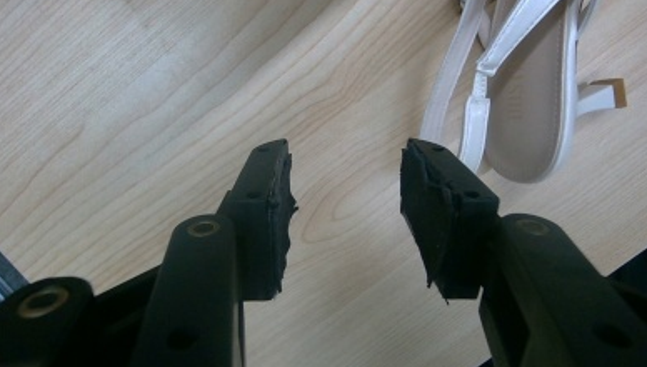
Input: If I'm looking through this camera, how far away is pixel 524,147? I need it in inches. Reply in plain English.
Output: Seen from the camera, pixel 524,147 lies at a depth of 7 inches.
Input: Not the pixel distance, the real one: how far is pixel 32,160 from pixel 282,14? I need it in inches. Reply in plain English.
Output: In the real scene, pixel 32,160 and pixel 282,14 are separated by 6 inches, point to point.
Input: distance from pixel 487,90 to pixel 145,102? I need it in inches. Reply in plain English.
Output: The segment joining pixel 487,90 and pixel 145,102 has a length of 7 inches.
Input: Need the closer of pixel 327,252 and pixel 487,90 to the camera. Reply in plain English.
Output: Between pixel 487,90 and pixel 327,252, the nearer to the camera turns out to be pixel 487,90.
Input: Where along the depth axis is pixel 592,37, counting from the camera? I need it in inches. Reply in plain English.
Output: The depth at pixel 592,37 is 8 inches.
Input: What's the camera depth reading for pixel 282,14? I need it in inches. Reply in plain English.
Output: The z-distance from the camera to pixel 282,14 is 8 inches.
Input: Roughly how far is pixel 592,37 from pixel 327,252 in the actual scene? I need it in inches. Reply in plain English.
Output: The distance of pixel 592,37 from pixel 327,252 is about 8 inches.
